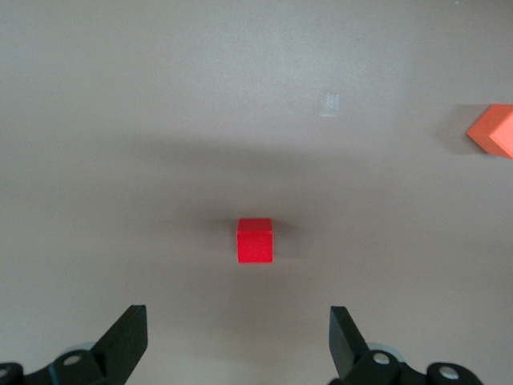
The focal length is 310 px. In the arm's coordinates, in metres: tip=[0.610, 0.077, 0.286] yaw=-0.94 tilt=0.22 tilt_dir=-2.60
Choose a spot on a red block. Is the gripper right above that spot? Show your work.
Red block: pixel (253, 230)
Spot straight below the gripper: (255, 176)
Gap right in the picture ≈ -0.003 m
Gap up in the picture ≈ -0.065 m
Picture right, in the arm's axes = (cos(yaw), sin(yaw)) = (cos(-0.94), sin(-0.94)) = (0.590, -0.808)
Picture up, in the arm's axes = (-sin(yaw), cos(yaw)) = (0.808, 0.590)
Move = gap right · picture right + gap up · picture up = -0.003 · (0.590, -0.808) + (-0.065) · (0.808, 0.590) = (-0.054, -0.036) m
Goal = tip + move = (0.610, 0.077) + (-0.054, -0.036) = (0.556, 0.041) m
Length of the move = √((-0.054)² + (-0.036)²) = 0.065 m
Lined up (within 0.02 m)? 0.065 ≥ 0.02, so no
